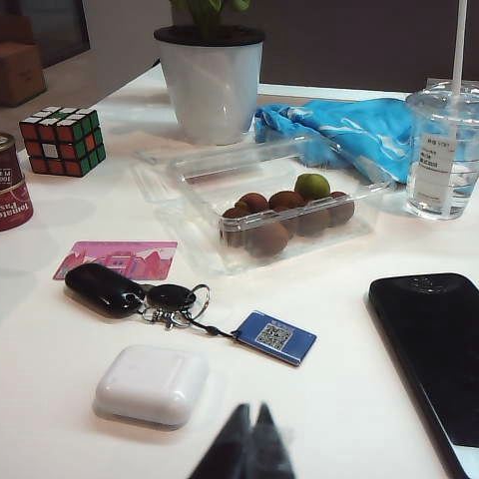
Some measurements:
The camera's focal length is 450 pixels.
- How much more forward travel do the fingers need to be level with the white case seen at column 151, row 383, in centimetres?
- About 11.3 cm.
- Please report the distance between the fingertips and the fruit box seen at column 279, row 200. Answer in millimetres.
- About 331 mm.
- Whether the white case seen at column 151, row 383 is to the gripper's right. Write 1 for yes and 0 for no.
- 0
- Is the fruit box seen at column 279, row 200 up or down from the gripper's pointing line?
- Down.
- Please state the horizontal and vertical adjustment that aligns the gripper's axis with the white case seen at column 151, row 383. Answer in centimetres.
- 7.1 cm to the left / 10.8 cm down.
